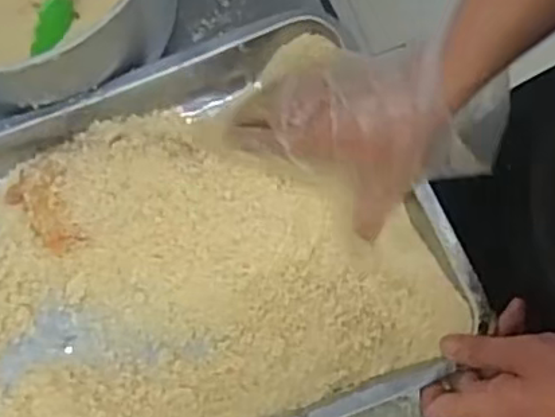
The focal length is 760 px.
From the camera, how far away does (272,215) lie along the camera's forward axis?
1.765 ft

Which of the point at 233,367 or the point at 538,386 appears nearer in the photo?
the point at 538,386

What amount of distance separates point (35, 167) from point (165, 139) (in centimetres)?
9.5

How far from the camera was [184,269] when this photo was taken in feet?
1.79

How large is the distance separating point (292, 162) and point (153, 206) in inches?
4.08

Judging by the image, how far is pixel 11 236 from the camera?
1.810 feet

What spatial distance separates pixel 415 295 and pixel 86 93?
271 mm

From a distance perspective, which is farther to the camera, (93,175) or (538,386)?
(93,175)

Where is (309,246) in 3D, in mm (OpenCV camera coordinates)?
(23, 27, 540)

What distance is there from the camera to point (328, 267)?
1.769ft

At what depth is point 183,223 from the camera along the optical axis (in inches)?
21.30

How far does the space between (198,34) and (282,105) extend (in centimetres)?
13.7

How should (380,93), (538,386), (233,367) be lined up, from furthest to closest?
(233,367) → (380,93) → (538,386)

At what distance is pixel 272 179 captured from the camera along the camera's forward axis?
0.53 metres

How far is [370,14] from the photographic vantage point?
1.70 metres

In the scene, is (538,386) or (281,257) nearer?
(538,386)

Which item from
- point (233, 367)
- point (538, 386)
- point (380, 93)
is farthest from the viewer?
point (233, 367)

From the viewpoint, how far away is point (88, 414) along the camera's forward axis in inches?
20.19

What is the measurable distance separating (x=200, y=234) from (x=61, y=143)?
4.91 inches

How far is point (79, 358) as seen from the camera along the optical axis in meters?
0.54

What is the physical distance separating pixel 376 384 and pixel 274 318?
8.8cm

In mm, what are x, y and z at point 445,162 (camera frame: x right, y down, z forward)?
(104, -29, 460)

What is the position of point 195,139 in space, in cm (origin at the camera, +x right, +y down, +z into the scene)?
(-6.0, -5.1, 55.8)
